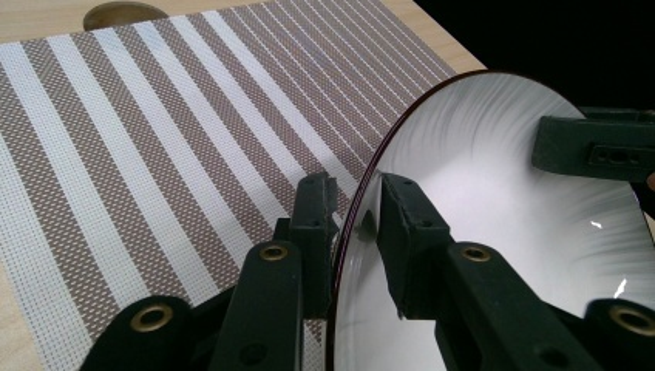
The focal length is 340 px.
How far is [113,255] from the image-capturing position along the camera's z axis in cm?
13.6

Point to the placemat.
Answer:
(155,155)

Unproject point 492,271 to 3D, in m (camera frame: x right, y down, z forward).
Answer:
(0.031, 0.016, 0.063)

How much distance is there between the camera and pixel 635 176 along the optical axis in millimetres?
134

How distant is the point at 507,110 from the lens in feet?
0.46

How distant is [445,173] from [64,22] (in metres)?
0.23

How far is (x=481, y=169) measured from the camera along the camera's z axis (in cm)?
14.9

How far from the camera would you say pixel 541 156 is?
0.15m

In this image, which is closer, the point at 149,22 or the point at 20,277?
the point at 20,277

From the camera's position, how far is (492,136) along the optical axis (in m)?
0.15

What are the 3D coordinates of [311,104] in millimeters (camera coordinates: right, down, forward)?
(-10, -51, 212)

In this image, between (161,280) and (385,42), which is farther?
(385,42)

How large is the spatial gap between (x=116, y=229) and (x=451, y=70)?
0.26 metres

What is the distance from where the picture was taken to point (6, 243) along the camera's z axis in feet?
0.42

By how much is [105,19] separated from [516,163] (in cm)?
24.7

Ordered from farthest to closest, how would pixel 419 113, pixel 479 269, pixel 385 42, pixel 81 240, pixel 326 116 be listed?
pixel 385 42
pixel 326 116
pixel 81 240
pixel 419 113
pixel 479 269

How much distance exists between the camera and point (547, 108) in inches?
5.99

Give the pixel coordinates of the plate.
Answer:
[495,215]

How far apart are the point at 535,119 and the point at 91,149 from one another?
0.674 ft
